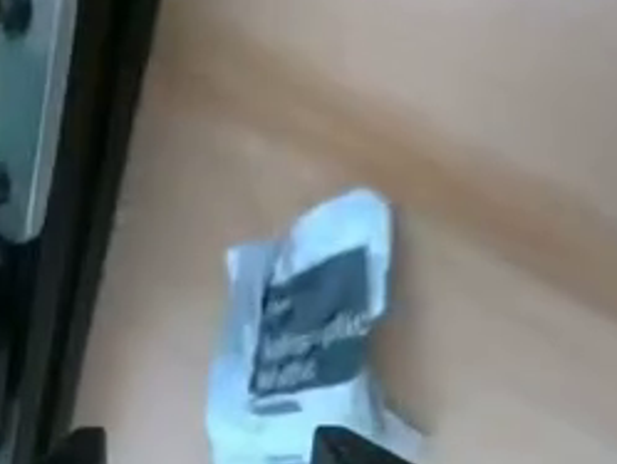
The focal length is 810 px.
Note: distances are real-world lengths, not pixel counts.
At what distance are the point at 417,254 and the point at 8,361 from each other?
0.236ft

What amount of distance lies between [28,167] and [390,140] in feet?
0.186

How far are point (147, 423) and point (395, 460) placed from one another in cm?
8.7

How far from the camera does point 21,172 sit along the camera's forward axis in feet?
0.417

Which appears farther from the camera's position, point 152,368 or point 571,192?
point 152,368

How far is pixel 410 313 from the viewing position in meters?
0.132

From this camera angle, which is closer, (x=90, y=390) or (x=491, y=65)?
(x=491, y=65)

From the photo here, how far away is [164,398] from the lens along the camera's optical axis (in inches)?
6.44

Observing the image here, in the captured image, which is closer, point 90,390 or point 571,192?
point 571,192

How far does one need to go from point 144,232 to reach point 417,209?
53 millimetres

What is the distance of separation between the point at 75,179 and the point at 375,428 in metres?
0.065

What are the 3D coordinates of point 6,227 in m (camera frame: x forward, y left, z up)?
(0.135, 0.053, 0.001)

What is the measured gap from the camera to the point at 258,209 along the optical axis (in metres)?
0.139

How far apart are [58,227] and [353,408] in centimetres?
6.0

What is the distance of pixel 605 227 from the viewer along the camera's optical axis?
11.6cm

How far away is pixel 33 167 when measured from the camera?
0.413 feet

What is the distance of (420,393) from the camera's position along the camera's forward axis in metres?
0.136

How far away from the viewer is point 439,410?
13.6cm

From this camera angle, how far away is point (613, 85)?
11.1 centimetres

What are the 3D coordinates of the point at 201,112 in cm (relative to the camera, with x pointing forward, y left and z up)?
(13.8, 1.8, 2.0)

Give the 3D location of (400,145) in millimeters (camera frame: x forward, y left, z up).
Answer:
(125, -13, 12)
